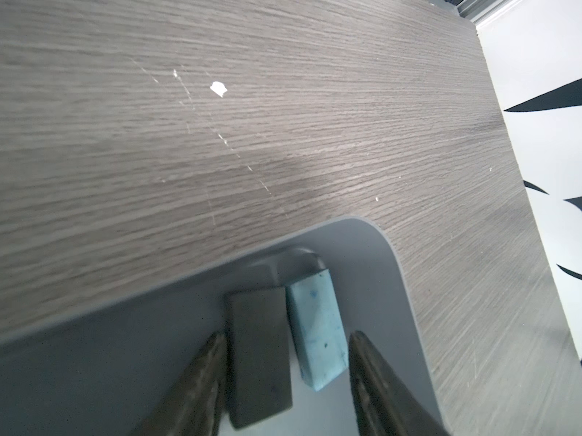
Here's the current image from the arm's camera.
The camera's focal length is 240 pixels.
In this image, the depth of the spot at (67, 230) is roughly 3.1 in.
In camera coordinates, the spot at (78, 270) has a depth of 3.1 in.
Comparing the spot at (481, 79) and the spot at (166, 261), the more distant object is the spot at (481, 79).
How much farther the spot at (401, 180) is than the spot at (256, 415) from the camera: 4.1 in.
In camera coordinates, the spot at (27, 244) has a depth of 2.9 in.
